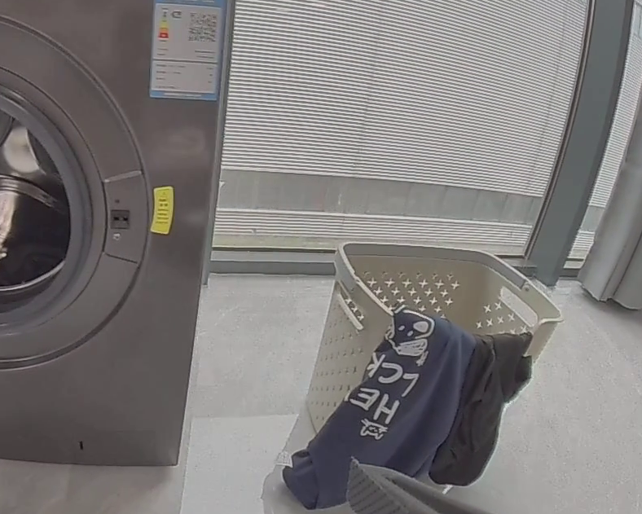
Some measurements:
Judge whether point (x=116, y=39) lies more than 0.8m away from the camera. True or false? false
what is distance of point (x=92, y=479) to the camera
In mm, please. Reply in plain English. From where the picture was taken, point (x=92, y=479) is about 577mm away.
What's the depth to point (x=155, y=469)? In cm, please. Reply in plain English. In this image, the depth of point (x=155, y=469) is roughly 64cm.
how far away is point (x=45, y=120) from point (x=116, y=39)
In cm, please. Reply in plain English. Between point (x=116, y=39) and point (x=45, y=120), the distance is 11cm.
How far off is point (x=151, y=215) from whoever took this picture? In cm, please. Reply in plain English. From the viewpoint of this photo, point (x=151, y=215) is 43cm away.
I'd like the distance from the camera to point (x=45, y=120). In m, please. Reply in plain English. Point (x=45, y=120) lies at roughly 0.35m from the camera.
